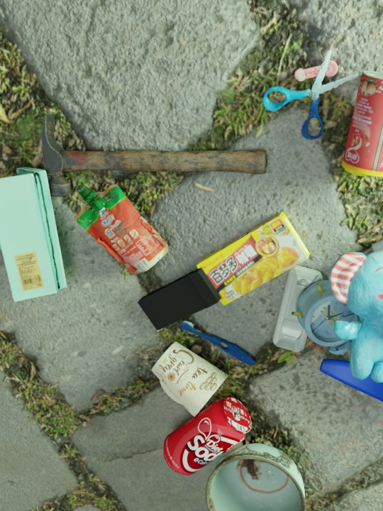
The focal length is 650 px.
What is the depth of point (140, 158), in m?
0.906
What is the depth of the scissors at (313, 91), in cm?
84.5
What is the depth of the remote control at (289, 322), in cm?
96.1
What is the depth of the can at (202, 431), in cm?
103.9
